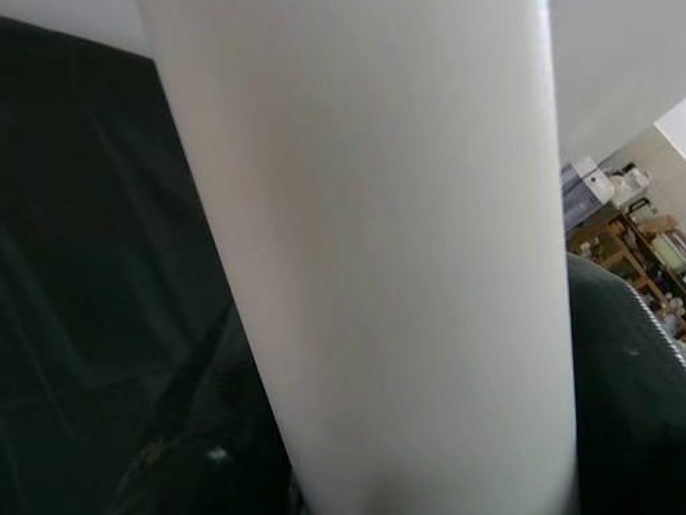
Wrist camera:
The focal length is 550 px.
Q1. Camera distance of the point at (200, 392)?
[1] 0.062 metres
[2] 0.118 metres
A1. [1]

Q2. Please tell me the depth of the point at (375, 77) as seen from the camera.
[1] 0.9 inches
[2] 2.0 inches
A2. [2]

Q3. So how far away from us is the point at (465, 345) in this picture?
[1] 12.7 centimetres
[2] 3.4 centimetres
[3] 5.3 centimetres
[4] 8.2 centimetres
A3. [3]

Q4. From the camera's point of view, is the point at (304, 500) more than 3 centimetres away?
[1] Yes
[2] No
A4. [1]

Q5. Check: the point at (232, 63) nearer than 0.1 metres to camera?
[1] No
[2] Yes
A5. [2]

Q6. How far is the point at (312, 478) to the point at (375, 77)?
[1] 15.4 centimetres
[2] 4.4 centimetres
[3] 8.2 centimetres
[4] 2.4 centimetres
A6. [2]

